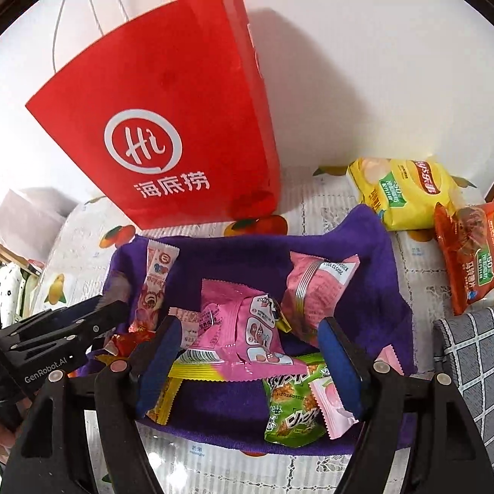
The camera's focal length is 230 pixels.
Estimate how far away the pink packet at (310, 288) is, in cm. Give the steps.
True size ≈ 4.9 cm
Opposite edges: (287, 277), (337, 302)
Size in the image = √((337 - 287)² + (302 - 277)²) = 56 px
Distance = focal length · true size / size in the image = 230 · 4.9 / 56 = 20.1 cm
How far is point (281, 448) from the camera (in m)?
0.141
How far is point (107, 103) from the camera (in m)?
0.140
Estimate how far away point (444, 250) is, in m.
0.201
